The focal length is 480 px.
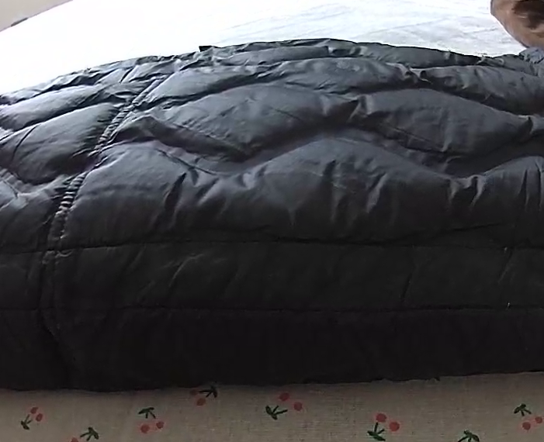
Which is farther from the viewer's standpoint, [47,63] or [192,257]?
[47,63]

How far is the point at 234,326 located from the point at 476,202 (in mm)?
101

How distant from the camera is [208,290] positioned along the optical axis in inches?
6.57

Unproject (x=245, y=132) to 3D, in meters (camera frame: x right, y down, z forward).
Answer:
(-0.012, -0.039, 0.205)

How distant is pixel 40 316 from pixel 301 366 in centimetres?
10.7

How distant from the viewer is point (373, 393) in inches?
7.23

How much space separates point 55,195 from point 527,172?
0.199 meters

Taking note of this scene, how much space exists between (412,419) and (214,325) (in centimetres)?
8.7

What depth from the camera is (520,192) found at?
17.1 centimetres

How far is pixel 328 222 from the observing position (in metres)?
0.167

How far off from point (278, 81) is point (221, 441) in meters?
0.182

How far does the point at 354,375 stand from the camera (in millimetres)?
176

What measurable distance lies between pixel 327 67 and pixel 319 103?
0.186ft

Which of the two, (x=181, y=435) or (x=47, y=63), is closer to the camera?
(x=181, y=435)

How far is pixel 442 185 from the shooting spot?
172 millimetres

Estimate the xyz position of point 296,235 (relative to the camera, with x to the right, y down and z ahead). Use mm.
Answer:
(9, 5, 167)

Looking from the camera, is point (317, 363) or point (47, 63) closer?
point (317, 363)

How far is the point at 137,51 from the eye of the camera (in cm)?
61.9

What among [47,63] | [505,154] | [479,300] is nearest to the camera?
[479,300]

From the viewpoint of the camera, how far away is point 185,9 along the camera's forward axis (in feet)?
2.606

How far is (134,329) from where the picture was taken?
17.2 centimetres

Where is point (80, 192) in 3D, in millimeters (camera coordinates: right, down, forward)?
(-81, -15, 192)

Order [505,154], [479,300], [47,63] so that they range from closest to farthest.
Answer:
[479,300] < [505,154] < [47,63]
